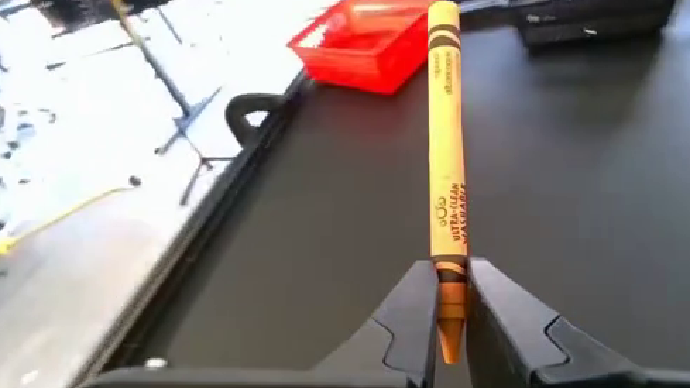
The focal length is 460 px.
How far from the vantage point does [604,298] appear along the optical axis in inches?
8.98

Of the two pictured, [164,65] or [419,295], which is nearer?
[419,295]

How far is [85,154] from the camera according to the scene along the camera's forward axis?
323.4 centimetres

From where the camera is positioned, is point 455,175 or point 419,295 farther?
point 455,175

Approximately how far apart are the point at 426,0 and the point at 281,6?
3140 mm

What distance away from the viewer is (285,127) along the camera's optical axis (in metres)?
0.507

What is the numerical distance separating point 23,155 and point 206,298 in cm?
407.0

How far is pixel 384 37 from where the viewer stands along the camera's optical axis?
563 mm

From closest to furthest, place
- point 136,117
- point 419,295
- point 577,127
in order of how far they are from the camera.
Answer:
point 419,295 < point 577,127 < point 136,117

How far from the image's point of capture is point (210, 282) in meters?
0.362

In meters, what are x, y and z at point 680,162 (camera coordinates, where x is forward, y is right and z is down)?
(0.271, 0.214, -0.020)

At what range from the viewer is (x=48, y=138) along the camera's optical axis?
3.742 m

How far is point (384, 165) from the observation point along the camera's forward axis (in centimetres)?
38.9

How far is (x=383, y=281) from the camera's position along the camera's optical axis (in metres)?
0.297

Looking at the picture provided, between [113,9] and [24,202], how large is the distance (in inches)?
64.07

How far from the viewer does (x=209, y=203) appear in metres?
0.420

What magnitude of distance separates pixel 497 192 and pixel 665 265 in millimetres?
115

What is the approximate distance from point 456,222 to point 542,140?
0.888ft

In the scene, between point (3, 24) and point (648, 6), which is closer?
point (648, 6)

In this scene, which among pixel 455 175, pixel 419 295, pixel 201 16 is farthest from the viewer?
pixel 201 16

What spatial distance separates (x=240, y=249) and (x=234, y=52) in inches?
137.51

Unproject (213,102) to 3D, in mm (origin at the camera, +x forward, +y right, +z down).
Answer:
(3060, -844, -594)

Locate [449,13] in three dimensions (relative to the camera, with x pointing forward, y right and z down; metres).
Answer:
(0.121, 0.028, -0.048)
